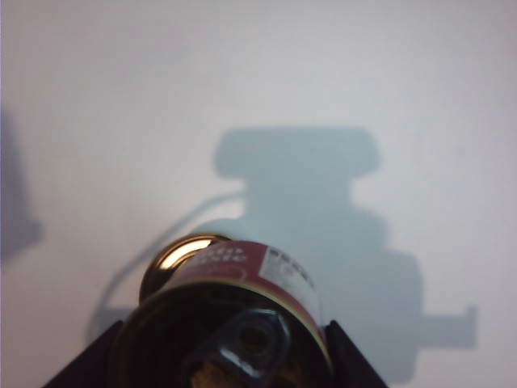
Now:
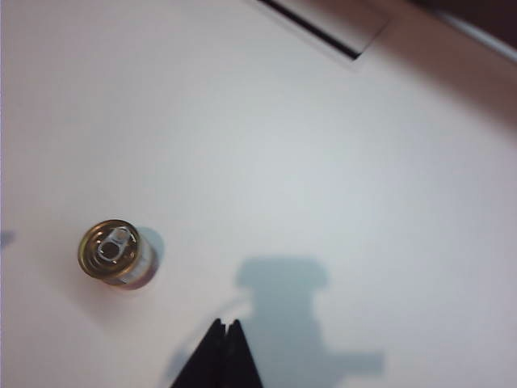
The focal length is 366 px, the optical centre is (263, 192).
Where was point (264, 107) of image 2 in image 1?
out of view
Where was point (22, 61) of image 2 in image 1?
out of view
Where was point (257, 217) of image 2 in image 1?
[474, 214]
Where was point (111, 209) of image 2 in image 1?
[170, 159]
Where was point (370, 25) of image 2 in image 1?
out of view
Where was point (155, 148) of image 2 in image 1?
[261, 31]
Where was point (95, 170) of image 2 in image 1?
[140, 72]
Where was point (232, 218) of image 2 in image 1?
[417, 208]
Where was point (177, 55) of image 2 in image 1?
out of view
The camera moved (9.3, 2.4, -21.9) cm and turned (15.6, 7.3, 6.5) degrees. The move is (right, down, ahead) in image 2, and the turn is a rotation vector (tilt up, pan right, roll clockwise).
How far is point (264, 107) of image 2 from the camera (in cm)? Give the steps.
Match in image 1: out of view, so can't triangulate
Depth ~ 45.9 cm
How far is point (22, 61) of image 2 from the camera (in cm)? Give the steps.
Match in image 1: out of view, so can't triangulate
Depth ~ 47.5 cm
